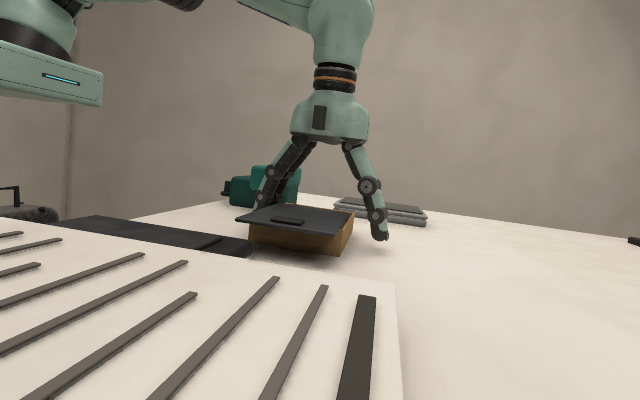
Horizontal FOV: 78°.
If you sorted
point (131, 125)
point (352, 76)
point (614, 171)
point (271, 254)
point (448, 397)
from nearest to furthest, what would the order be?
point (448, 397), point (271, 254), point (352, 76), point (614, 171), point (131, 125)

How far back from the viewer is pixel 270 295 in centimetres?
24.9

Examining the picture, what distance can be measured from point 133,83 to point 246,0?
2606 millimetres

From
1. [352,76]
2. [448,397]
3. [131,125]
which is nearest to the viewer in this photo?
[448,397]

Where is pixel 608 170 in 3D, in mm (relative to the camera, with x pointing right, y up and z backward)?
(1735, 177, -2376)

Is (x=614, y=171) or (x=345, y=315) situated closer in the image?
(x=345, y=315)

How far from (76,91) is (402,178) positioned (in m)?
2.039

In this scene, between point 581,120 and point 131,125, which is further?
point 131,125

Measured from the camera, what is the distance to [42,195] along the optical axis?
2.796 m

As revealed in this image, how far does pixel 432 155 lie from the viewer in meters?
2.537

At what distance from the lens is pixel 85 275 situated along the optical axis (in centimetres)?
23.7

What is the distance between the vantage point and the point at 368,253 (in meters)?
0.528

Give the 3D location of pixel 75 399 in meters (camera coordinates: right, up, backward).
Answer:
(-0.082, -0.067, -0.132)

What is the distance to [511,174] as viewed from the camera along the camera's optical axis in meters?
2.468

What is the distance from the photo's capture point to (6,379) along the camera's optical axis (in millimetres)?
137

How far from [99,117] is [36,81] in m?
2.448

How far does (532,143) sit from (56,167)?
3.262 metres

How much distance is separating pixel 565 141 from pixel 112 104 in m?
3.058

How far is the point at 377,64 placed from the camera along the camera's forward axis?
2544 millimetres

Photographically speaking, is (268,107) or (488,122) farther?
(268,107)

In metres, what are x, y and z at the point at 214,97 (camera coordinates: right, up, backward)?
(-0.732, 0.712, -2.743)

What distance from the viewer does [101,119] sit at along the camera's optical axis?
2.900m

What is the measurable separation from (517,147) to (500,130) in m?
0.148
